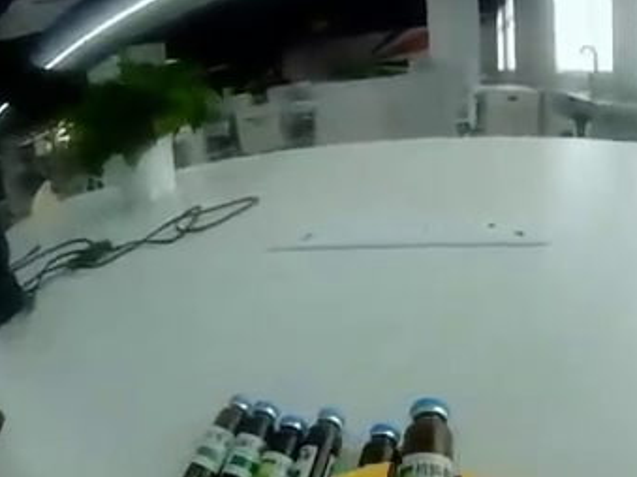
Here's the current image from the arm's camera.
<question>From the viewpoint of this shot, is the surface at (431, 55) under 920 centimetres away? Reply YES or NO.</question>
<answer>YES</answer>
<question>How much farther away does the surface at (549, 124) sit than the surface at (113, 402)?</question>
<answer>187.1 centimetres</answer>
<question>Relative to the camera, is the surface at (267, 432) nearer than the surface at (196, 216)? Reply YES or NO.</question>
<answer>YES</answer>
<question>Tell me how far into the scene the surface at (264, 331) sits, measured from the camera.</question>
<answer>29.7 centimetres</answer>
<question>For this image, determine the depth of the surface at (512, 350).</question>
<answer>21.7 centimetres</answer>
